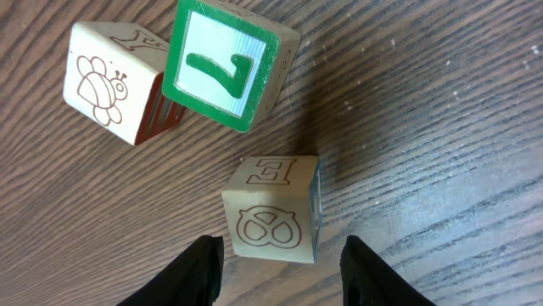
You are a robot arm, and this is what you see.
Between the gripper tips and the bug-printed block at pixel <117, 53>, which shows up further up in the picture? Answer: the bug-printed block at pixel <117, 53>
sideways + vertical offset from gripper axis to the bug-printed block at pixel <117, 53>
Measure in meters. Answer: left 0.046 meters, up 0.063 meters
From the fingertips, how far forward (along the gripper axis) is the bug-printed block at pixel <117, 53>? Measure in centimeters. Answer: approx. 1.7 centimeters
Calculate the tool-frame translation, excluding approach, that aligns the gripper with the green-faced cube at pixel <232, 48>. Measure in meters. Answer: left 0.010 meters, up 0.065 meters
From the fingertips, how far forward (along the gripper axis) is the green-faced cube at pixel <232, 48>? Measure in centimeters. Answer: approx. 0.7 centimeters
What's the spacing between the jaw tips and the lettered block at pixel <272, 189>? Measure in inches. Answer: approx. 0.9 inches
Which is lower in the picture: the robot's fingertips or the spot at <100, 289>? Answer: the spot at <100, 289>
